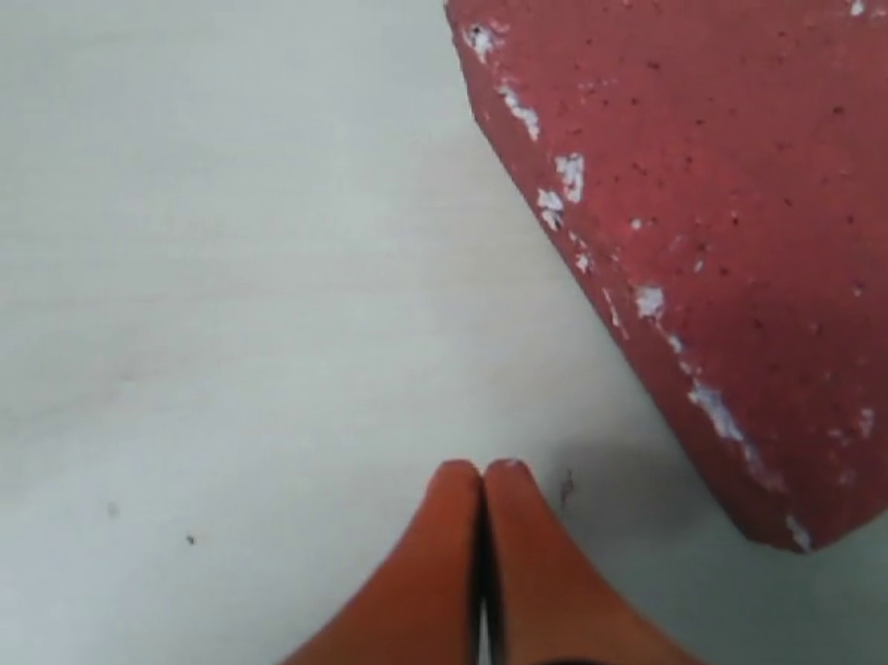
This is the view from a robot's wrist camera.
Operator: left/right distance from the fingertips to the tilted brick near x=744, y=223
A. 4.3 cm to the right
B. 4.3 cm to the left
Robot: A
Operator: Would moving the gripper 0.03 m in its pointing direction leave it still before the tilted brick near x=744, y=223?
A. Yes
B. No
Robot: B
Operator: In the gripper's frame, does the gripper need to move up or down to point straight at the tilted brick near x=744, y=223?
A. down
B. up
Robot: B
